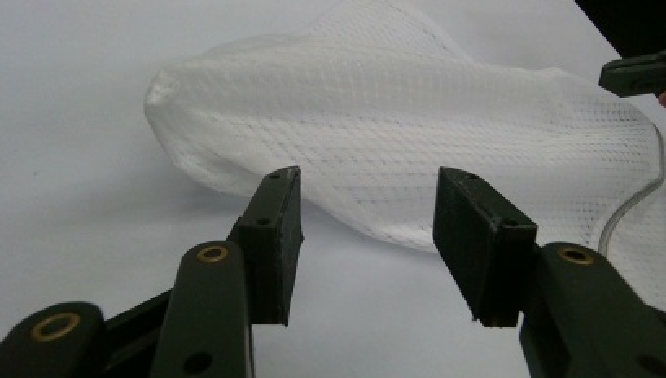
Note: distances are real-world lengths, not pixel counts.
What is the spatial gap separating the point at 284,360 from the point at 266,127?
10.5cm

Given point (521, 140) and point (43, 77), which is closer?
point (43, 77)

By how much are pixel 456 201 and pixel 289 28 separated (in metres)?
0.190

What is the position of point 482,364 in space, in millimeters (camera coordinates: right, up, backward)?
(79, -92, -184)

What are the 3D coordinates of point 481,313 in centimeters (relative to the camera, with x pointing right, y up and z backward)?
(3.4, -2.8, -7.9)

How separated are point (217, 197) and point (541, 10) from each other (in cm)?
46.6

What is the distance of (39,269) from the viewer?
0.128 metres

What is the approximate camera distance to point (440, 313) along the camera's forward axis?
18.6 cm

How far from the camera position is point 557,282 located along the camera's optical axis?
6.4cm

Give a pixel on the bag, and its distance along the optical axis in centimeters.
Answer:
(396,118), 20.9 centimeters

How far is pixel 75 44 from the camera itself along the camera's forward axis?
0.557 feet

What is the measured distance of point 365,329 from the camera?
0.166 m

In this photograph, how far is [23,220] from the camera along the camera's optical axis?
132 millimetres

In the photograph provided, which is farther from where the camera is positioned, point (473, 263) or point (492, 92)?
point (492, 92)

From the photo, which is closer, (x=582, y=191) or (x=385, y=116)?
(x=385, y=116)

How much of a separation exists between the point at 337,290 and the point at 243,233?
10.4 centimetres

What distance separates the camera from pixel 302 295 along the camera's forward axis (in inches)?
6.37

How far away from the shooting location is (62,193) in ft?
0.463
